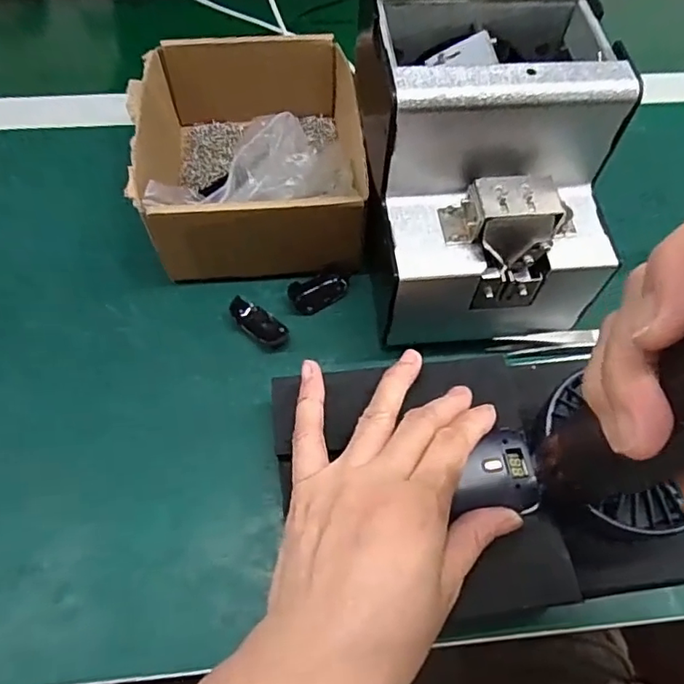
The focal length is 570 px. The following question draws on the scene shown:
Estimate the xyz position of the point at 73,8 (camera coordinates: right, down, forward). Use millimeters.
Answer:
(-678, -844, 1442)

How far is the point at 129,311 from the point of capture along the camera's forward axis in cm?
40.1

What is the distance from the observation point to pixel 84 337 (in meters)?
0.388

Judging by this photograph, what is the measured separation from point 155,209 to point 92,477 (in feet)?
0.530

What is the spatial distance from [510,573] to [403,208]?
7.86 inches

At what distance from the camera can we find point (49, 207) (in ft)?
1.418

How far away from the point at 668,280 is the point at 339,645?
0.561 ft

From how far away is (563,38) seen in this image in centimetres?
34.3

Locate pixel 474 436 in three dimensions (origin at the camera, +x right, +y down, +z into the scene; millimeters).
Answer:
(65, 46, 278)

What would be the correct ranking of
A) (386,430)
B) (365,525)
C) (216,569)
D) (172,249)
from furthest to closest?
(172,249)
(216,569)
(386,430)
(365,525)

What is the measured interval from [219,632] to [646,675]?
45.7cm

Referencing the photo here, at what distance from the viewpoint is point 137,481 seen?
0.334 m

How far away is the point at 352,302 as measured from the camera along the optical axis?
389mm

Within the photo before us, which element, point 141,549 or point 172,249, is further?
point 172,249

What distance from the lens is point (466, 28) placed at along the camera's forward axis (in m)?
0.337

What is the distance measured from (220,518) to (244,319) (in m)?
0.126

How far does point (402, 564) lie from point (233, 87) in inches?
15.34

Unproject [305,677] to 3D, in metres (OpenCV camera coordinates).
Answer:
(-0.013, 0.125, 0.212)

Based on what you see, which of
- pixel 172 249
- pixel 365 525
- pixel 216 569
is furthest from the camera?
pixel 172 249

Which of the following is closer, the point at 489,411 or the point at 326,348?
the point at 489,411

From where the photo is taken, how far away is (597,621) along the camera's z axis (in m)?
0.297

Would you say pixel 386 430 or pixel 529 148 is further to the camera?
pixel 529 148

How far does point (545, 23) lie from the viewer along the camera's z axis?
13.30 inches
